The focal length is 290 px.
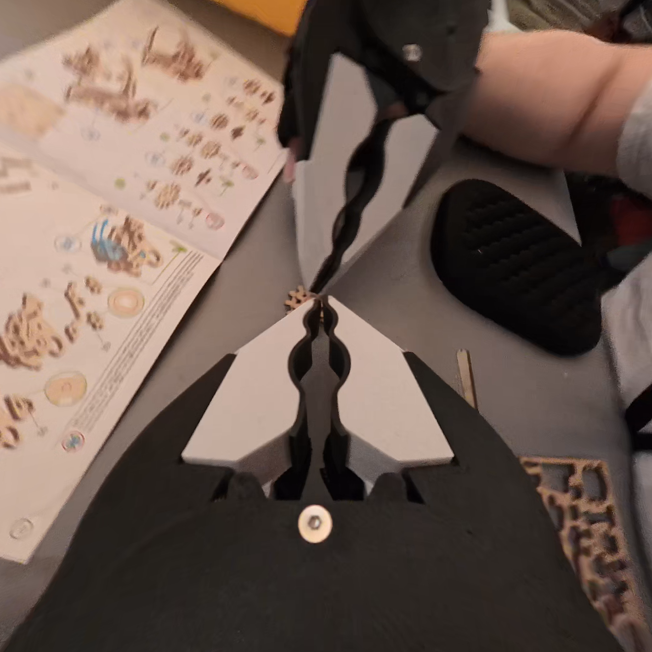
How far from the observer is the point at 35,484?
11.6cm

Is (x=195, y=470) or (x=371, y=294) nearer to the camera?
(x=195, y=470)

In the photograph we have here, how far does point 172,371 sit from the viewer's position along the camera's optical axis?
0.145 metres

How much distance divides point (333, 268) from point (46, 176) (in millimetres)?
152

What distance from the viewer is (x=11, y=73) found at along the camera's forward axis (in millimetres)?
147

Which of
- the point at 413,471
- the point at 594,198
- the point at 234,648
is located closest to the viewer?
the point at 234,648

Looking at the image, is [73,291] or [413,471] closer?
[413,471]

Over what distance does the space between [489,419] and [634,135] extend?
26.9cm

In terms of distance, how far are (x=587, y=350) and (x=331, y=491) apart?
0.827 feet

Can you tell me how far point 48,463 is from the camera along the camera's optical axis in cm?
11.9

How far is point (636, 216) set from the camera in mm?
1468

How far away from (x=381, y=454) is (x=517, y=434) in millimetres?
204

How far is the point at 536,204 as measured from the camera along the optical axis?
1.011 ft

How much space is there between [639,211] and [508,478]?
2171mm

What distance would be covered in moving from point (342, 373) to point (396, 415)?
0.100ft

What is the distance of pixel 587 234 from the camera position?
1.733 metres

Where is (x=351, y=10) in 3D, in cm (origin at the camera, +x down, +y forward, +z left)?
(-12.4, 11.2, -1.0)

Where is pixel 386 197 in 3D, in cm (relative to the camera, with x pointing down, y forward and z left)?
(-6.6, 14.7, -3.1)

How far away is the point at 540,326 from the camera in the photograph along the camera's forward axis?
0.232 meters

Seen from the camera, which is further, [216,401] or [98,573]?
[216,401]

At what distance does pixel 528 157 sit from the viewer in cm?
30.1

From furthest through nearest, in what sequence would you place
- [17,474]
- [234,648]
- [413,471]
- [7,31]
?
[7,31]
[17,474]
[413,471]
[234,648]

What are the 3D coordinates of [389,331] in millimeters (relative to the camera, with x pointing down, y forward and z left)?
(4, 199, -44)
